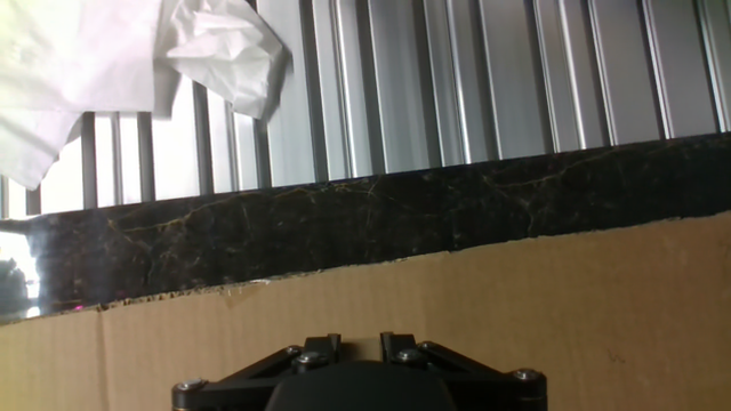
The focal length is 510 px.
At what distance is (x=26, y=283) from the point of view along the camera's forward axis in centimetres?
34.4

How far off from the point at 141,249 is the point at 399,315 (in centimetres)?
17.8

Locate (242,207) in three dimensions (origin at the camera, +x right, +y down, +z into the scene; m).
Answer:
(-0.086, 0.004, 0.351)

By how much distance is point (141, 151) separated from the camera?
0.357 meters

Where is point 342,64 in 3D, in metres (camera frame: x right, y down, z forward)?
(-0.019, -0.096, 0.365)

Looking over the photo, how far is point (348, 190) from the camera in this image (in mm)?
353

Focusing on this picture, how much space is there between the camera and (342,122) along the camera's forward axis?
360mm

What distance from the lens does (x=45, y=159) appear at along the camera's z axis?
0.355 metres

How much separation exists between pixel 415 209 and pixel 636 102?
0.563 ft

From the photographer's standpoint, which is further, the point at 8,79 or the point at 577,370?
the point at 8,79

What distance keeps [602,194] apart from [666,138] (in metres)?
0.061

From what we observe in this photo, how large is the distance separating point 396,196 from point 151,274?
172mm

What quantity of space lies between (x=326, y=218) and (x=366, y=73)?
10.6 cm

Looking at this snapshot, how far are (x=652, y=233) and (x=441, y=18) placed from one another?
20.5 centimetres

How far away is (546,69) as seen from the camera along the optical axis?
364 millimetres

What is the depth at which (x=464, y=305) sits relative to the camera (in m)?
0.337

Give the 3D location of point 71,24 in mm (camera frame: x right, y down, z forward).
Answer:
(-208, -123, 361)

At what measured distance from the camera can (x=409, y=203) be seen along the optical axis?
0.351m

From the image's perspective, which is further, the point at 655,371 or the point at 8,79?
the point at 8,79

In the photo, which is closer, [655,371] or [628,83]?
[655,371]

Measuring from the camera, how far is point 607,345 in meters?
0.332
